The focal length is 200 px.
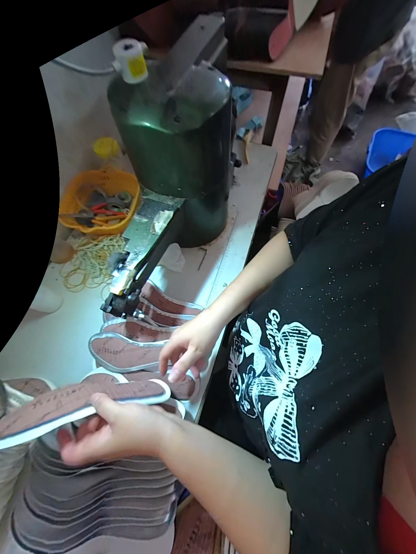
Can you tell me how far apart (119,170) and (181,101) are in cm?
35.3

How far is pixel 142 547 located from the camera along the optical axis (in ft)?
1.015

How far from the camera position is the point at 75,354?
18.14 inches

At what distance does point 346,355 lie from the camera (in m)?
0.166

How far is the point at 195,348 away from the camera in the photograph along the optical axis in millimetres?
309

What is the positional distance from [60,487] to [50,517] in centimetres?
3.3

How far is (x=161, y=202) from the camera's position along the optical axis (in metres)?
0.395

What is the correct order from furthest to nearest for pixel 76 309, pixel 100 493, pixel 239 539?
pixel 76 309, pixel 100 493, pixel 239 539

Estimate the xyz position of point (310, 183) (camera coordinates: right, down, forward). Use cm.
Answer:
(77.4, -71.1, 148.0)

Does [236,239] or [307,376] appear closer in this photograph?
[307,376]

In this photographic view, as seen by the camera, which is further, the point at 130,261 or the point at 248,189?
the point at 248,189

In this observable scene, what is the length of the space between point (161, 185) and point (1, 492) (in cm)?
59.6

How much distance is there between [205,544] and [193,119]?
25.90 inches

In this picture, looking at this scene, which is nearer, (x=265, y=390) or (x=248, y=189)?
(x=265, y=390)

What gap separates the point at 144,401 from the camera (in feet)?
1.097

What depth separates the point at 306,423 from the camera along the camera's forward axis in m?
0.165

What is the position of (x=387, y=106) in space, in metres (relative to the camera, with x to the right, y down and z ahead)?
(1.309, -1.241, 1.427)

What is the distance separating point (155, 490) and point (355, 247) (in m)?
0.470

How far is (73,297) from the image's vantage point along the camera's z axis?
0.510 metres

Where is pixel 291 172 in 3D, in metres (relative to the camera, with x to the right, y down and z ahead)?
(0.584, -0.736, 1.371)

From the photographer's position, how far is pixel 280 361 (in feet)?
0.744

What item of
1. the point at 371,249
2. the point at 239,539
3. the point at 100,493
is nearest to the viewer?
the point at 371,249

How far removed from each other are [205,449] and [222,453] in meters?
0.026
